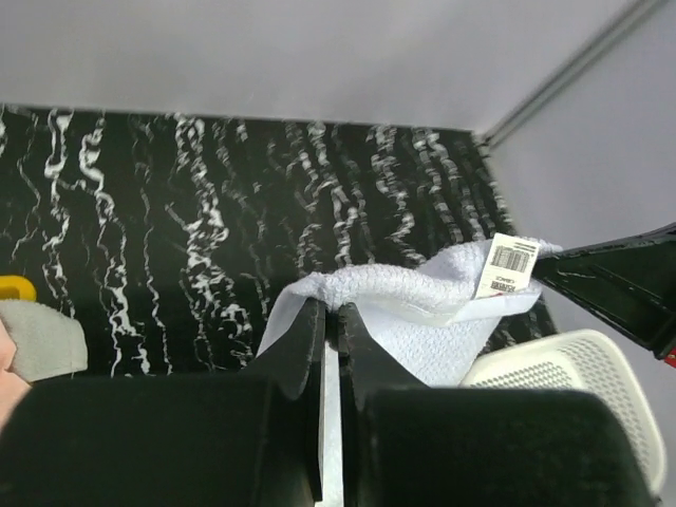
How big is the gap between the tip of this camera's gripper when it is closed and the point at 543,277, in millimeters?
182

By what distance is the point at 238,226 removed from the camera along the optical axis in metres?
0.590

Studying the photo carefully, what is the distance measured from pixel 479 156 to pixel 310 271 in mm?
487

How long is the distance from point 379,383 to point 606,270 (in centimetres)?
23.0

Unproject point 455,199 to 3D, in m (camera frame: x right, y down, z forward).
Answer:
(0.223, -0.112, 0.788)

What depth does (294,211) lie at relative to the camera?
2.089ft

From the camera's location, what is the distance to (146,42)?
499 millimetres

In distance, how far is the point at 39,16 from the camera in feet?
1.443

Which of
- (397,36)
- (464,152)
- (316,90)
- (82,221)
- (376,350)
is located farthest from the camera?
(464,152)

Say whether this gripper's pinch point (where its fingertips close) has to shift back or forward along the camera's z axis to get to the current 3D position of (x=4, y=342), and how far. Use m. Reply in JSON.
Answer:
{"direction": "forward", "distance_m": 0.225}

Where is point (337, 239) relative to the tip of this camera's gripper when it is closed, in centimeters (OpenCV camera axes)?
(-0.1, -4.8, 49.9)

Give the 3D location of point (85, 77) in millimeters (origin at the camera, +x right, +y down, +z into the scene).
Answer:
(-327, -231, 524)

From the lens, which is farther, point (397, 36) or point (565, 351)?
point (565, 351)

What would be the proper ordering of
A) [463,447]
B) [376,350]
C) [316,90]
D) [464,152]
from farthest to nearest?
1. [464,152]
2. [316,90]
3. [376,350]
4. [463,447]

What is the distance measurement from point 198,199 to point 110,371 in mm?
250

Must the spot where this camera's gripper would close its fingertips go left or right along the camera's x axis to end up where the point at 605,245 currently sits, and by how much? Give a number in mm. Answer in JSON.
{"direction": "right", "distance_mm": 166}

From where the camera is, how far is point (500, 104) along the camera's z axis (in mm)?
822

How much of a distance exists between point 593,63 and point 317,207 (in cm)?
55.4

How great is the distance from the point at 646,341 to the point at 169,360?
0.463 m

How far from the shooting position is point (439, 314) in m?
0.190

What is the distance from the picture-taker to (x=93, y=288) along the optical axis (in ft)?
1.595

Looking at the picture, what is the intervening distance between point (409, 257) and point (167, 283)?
0.377 metres

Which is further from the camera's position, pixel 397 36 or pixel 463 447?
pixel 397 36

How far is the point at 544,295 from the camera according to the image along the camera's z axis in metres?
0.780

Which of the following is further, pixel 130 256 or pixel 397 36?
pixel 397 36

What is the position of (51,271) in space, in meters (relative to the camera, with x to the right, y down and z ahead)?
(-0.336, 0.017, 0.475)

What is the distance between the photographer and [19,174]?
0.501m
